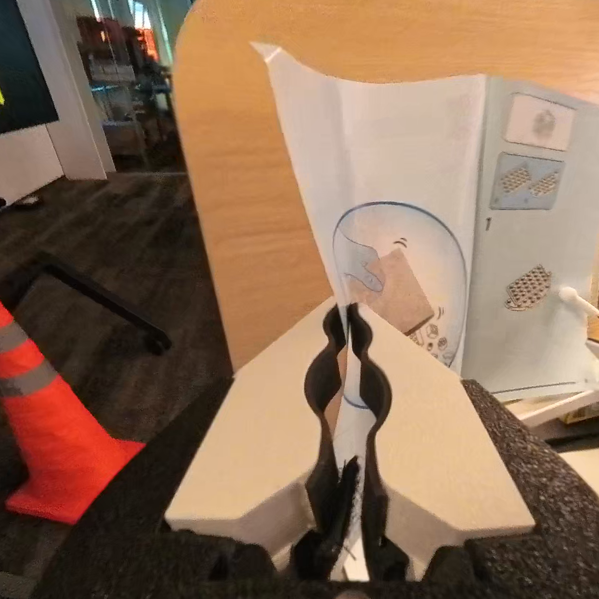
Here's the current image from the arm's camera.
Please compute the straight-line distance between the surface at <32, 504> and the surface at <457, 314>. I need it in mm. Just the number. 1434
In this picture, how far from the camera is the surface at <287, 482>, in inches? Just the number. 2.7
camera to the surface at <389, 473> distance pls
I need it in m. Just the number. 0.067
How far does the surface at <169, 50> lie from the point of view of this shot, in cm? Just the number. 560.4
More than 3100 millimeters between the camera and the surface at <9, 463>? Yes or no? no
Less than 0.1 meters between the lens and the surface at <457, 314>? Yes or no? no
